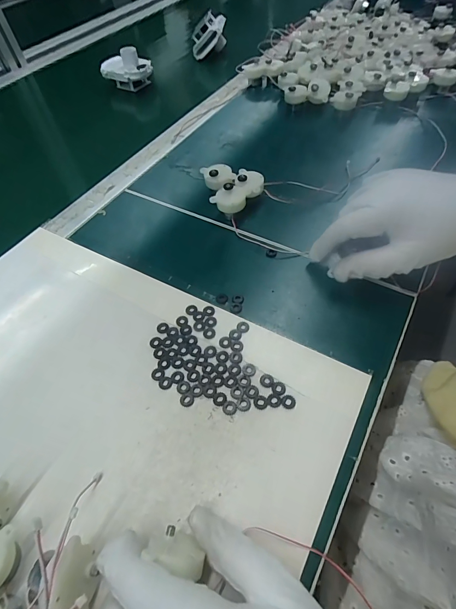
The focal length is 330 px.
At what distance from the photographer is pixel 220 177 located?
37.4 centimetres

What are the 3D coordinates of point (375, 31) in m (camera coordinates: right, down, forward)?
(0.261, -0.482, 0.584)

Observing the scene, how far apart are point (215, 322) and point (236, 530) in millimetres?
153

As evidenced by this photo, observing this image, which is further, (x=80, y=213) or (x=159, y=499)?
(x=80, y=213)

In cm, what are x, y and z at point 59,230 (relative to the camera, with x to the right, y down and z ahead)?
(-19.2, -8.5, 37.7)

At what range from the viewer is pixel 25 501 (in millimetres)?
221

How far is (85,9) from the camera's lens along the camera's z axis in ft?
3.490

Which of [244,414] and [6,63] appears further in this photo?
[6,63]

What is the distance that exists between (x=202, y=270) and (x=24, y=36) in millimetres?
1327

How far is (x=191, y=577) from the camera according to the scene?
16.9 centimetres

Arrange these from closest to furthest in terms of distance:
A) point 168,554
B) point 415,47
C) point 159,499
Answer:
point 168,554
point 159,499
point 415,47

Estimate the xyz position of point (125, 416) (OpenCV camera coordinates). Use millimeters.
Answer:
(-77, 85, 250)

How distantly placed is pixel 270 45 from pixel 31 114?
0.539 meters

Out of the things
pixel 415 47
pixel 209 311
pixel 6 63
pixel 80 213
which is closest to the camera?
pixel 209 311

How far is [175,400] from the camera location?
0.835 ft

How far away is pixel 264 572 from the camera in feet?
0.572

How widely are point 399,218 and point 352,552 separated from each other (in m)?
0.315

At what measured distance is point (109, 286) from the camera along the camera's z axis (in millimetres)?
326

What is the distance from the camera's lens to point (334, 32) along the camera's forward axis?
1.924ft

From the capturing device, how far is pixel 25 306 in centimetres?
31.8

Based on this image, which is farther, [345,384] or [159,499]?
[345,384]

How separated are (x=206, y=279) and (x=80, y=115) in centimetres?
66.5

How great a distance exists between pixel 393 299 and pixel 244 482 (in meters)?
0.202
